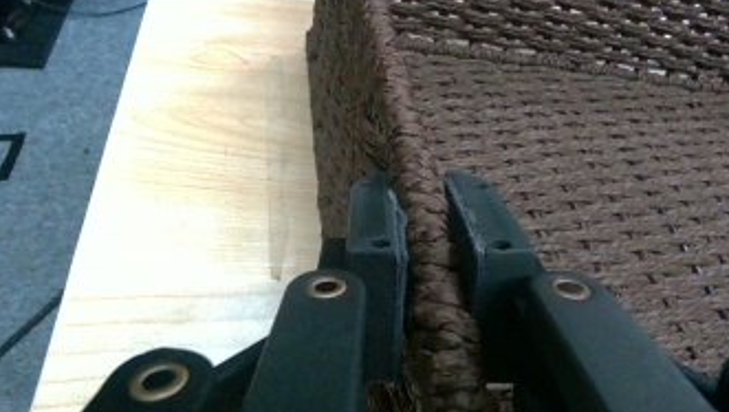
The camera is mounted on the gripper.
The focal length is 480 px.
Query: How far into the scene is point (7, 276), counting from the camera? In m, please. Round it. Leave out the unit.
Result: 0.81
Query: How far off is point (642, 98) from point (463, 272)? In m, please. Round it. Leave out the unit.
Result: 0.30
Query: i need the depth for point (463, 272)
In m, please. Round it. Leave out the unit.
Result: 0.08
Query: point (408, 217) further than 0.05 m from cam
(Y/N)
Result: Y.
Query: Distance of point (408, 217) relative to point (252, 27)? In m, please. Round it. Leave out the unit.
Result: 0.25
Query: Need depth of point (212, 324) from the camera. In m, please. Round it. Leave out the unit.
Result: 0.18
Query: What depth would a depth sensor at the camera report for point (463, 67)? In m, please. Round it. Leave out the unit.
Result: 0.30
